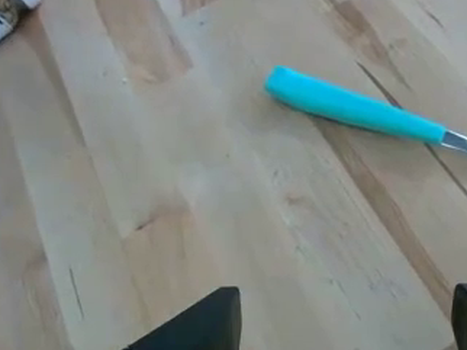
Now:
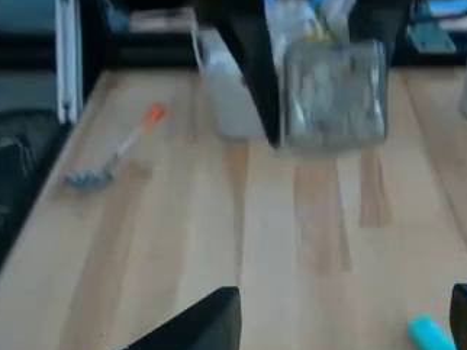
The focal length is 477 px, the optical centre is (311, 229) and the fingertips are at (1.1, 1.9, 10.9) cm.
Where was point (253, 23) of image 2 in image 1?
out of view
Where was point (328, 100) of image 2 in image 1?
out of view
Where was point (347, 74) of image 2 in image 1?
out of view
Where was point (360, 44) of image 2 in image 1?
out of view
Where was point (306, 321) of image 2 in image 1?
[165, 139]
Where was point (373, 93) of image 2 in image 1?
out of view
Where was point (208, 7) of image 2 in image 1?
out of view
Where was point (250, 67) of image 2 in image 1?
out of view
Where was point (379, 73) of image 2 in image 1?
out of view
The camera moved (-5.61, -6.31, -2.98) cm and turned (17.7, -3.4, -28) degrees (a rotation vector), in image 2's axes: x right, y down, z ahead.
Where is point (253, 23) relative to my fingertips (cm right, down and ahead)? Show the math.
In image 1: out of view, so can't triangulate
Estimated depth ≈ 20.7 cm
Right of the camera = (x - centre x) × depth / focal length = (253 - 311) × 20.7 / 477 = -2.5 cm
Down from the camera = (y - centre y) × depth / focal length = (23 - 229) × 20.7 / 477 = -8.9 cm
Offset = (right, down, depth) - fingertips = (-2.5, -8.9, 20.7) - (1.1, 1.9, 10.9) = (-3.6, -10.8, 9.8) cm
Between the fingers? no
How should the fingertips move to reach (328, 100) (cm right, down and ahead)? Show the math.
In image 1: out of view, so can't triangulate
Estimated depth ≈ 19.0 cm
Right of the camera = (x - centre x) × depth / focal length = (328 - 311) × 19.0 / 477 = 0.7 cm
Down from the camera = (y - centre y) × depth / focal length = (100 - 229) × 19.0 / 477 = -5.1 cm
Offset = (right, down, depth) - fingertips = (0.7, -5.1, 19.0) - (1.1, 1.9, 10.9) = (-0.4, -7.0, 8.1) cm
Between the fingers? no
